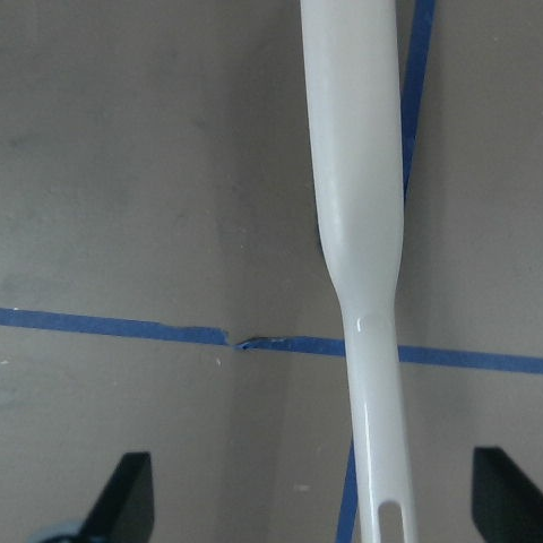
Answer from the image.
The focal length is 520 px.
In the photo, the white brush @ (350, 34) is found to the right of the gripper.
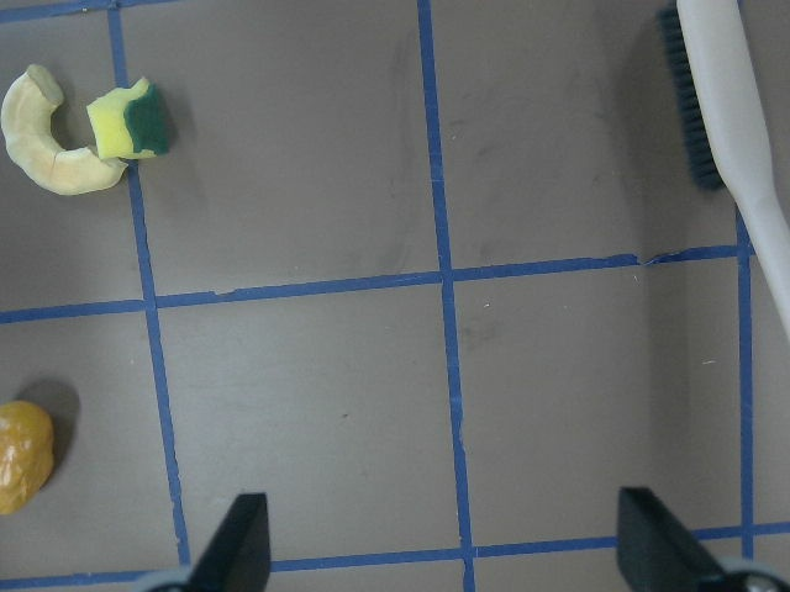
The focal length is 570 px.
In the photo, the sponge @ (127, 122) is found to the left of the gripper.
